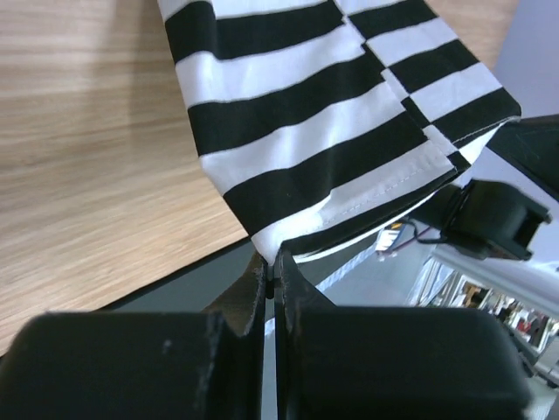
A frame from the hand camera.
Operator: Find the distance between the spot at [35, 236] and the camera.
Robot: It's about 15.2 centimeters away.
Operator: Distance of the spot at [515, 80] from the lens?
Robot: Somewhere near 58.6 centimeters.
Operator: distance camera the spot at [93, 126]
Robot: About 15.1 centimeters from the camera.
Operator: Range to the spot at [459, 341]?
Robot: About 3.2 centimeters from the camera.
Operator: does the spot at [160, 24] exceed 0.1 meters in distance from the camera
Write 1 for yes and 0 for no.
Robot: 1
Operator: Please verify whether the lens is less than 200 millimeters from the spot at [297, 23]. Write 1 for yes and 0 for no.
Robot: 1
